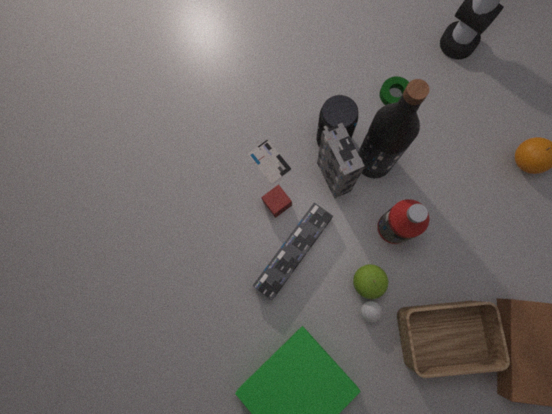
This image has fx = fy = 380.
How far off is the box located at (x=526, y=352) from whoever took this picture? Somewhere near 66.7 cm.
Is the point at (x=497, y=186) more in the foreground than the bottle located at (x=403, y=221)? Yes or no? no
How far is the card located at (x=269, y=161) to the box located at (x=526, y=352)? That's roughly 59.2 cm.
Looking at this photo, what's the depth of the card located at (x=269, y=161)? Somewhere near 81.7 cm.
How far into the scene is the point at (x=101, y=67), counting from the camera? Roughly 88.7 cm from the viewpoint.
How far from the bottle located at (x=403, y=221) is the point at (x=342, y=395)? Straight line: 32.8 cm.
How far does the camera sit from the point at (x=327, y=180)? Maybe 78.2 cm.
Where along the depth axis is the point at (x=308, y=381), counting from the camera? 68.9 cm from the camera.
